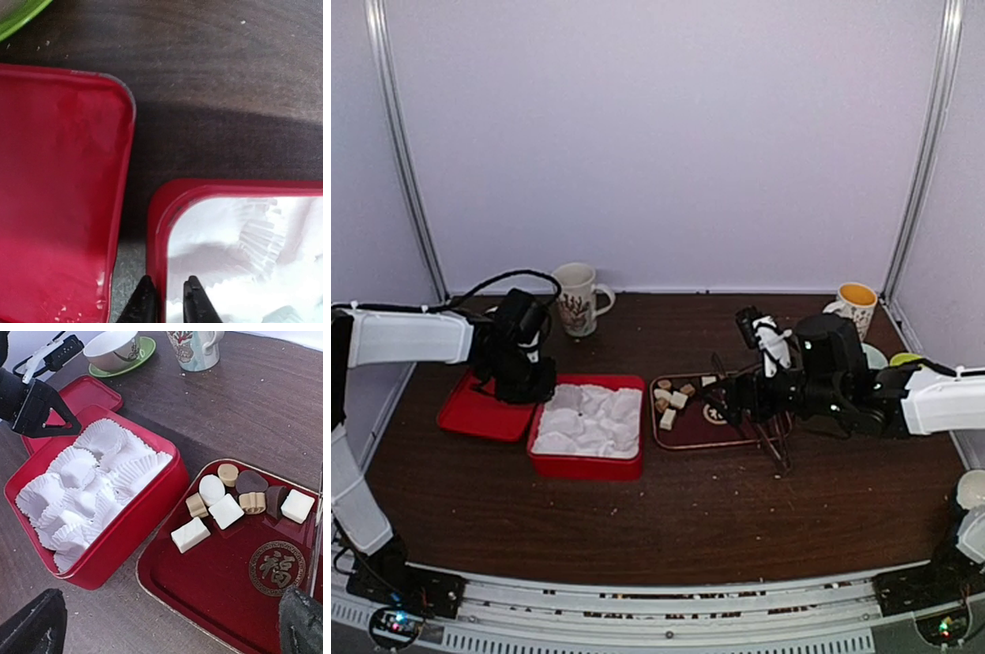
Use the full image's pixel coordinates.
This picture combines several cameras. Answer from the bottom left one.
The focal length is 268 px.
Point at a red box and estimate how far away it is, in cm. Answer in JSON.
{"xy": [140, 519], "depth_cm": 26.6}
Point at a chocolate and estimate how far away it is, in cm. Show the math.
Position in the image: (226, 511)
Edges: (215, 519), (237, 503)
Apparent span = √((237 − 215)² + (519 − 503)²) = 27 px
Physical span ≈ 2.8 cm
Distance from the camera = focal length × physical span / apparent span = 268 × 2.8 / 27 = 27.8 cm
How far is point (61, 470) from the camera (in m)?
0.362
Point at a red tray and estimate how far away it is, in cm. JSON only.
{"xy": [226, 607], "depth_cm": 21.9}
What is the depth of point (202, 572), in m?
0.246
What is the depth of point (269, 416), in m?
0.342
